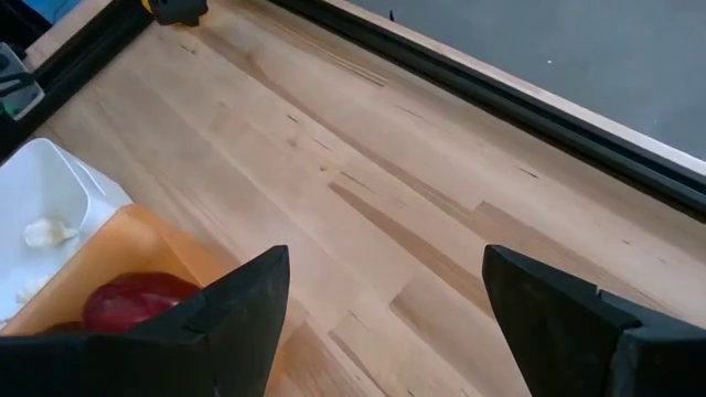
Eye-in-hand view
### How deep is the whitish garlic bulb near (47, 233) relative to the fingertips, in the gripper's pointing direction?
0.231 m more.

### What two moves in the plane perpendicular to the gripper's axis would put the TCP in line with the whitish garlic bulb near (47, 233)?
Move the gripper 0.332 m to the left and 0.103 m down.

